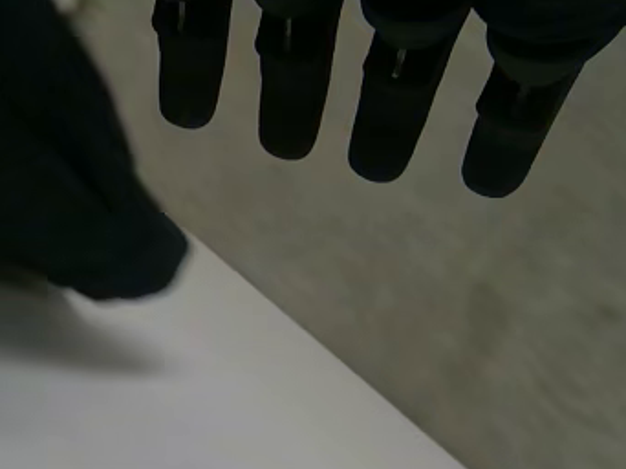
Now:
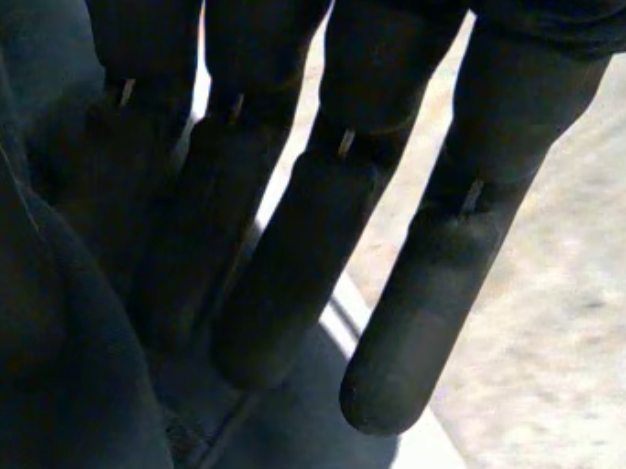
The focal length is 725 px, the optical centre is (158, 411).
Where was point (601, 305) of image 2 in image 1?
[616, 312]
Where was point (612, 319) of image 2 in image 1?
out of view
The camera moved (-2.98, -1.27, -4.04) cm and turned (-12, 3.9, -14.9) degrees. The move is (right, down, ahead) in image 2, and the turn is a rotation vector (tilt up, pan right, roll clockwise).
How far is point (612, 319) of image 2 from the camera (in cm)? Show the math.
Same point in image 1: out of view, so can't triangulate
Estimated depth ~ 54.9 cm
